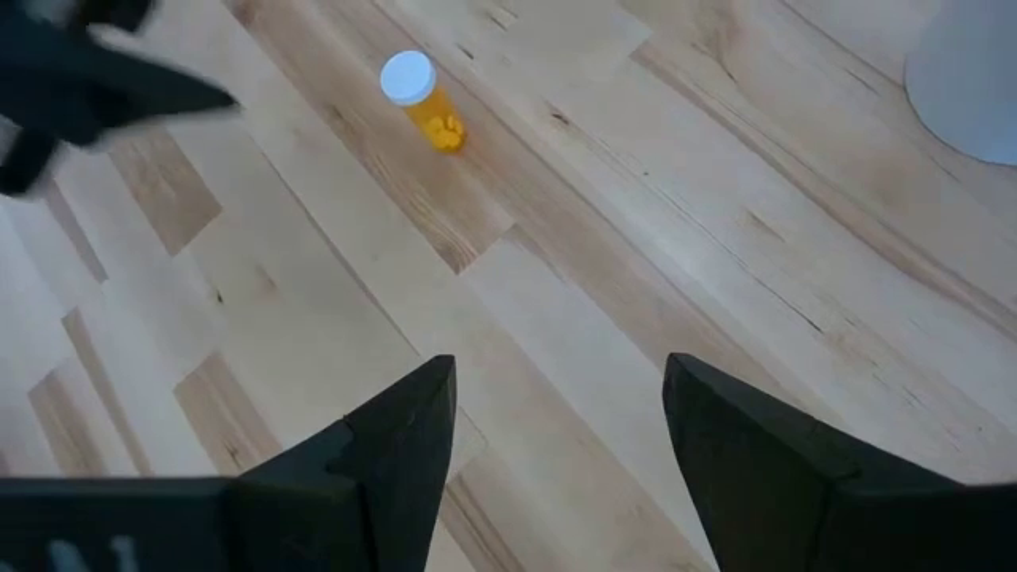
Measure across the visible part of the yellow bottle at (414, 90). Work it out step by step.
Real size ≈ 6.3 cm
Edge pixels: (396, 54), (446, 152)
Size in pixels = √((446 − 396)² + (152 − 54)²) = 110 px
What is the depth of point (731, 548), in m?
0.081
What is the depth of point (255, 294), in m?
0.330
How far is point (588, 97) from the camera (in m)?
0.306
